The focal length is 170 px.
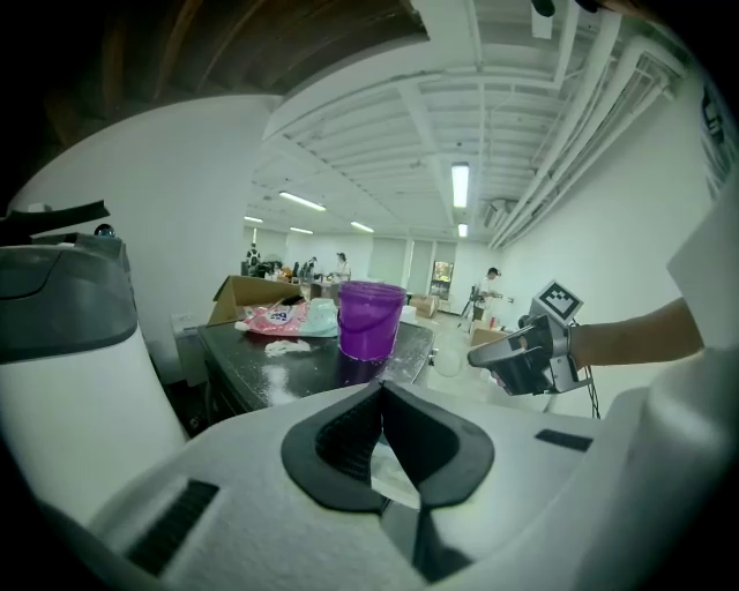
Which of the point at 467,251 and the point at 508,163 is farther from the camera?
the point at 467,251

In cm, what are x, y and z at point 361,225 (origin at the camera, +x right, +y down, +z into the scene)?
(-38.4, -198.7, 472.1)

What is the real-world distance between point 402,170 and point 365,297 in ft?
9.161

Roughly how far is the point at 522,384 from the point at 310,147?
2959 mm

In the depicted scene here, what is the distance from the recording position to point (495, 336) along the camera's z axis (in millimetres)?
2338

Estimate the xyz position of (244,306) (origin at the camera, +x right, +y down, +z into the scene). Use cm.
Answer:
(-78.8, 6.3, 90.5)

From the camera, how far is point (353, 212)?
4587 millimetres

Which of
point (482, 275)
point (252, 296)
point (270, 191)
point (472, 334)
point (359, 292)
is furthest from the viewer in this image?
point (482, 275)

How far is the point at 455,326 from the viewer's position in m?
4.297

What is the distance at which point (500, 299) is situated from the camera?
12.163ft

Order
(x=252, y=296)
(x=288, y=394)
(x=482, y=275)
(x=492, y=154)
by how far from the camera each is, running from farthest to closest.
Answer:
(x=482, y=275)
(x=492, y=154)
(x=252, y=296)
(x=288, y=394)

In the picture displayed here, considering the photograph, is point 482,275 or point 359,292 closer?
point 359,292

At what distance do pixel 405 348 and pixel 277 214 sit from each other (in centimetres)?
562.3

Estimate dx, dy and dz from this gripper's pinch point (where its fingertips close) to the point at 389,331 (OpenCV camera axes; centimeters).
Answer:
(2.3, 2.7, 27.3)

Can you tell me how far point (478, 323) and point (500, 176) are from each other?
234.3 cm

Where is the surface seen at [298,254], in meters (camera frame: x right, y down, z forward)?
(-2.409, -1.297, 5.125)

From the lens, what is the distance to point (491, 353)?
219 millimetres

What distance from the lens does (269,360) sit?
0.314 meters

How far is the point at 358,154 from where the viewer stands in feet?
6.638

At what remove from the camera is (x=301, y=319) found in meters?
0.452

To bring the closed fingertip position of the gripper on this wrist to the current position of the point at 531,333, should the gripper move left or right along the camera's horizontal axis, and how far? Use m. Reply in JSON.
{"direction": "right", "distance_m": 0.210}

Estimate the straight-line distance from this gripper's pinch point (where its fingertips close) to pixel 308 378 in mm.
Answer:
242

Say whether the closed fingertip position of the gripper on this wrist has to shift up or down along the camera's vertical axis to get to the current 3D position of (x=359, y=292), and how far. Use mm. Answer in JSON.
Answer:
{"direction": "up", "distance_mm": 60}

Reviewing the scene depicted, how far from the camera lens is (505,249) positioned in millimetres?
4146

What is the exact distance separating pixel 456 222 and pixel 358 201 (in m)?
2.406

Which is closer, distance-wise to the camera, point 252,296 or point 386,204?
point 252,296

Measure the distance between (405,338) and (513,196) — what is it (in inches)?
128.07
